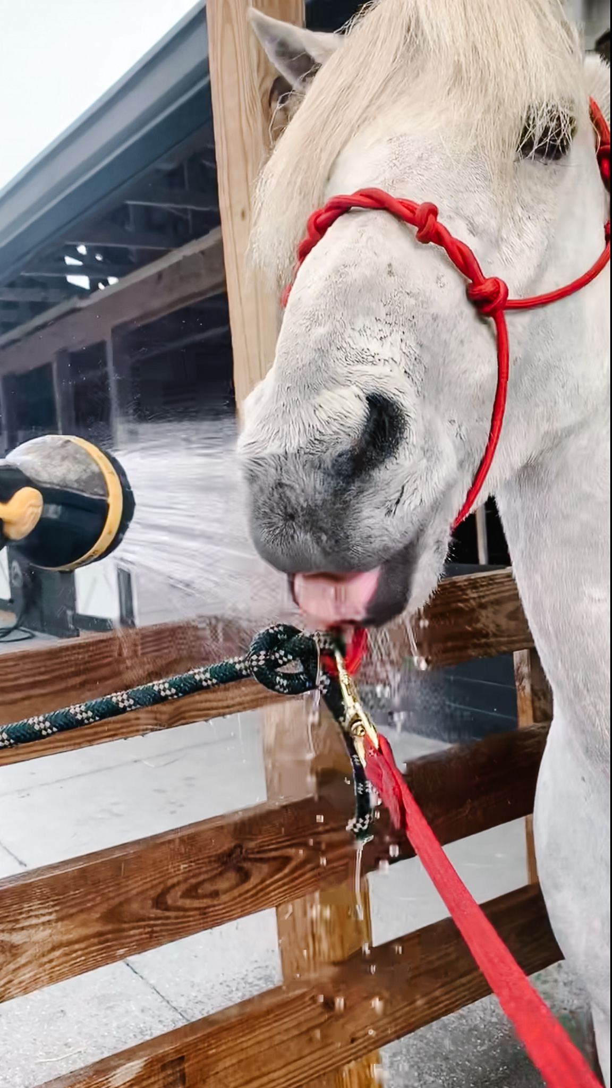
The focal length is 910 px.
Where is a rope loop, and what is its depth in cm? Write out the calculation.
Position in the image: (283, 655)
Opposite edges: (256, 635), (313, 688)
Size in pixels = √((313 - 256)² + (688 - 635)²) = 78 px
Physical size ≈ 7.4 cm
Depth = focal length · physical size / size in pixels = 910 · 7.4 / 78 = 86.3 cm
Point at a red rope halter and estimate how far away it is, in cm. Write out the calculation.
Position in the image: (470, 269)
Opposite edges: (382, 190), (496, 445)
Size in pixels = √((496 - 382)² + (445 - 190)²) = 279 px
Physical size ≈ 21.0 cm
Depth = focal length · physical size / size in pixels = 910 · 21.0 / 279 = 68.5 cm
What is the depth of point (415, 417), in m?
0.643
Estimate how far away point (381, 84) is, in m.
0.729
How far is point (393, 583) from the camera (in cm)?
69.0
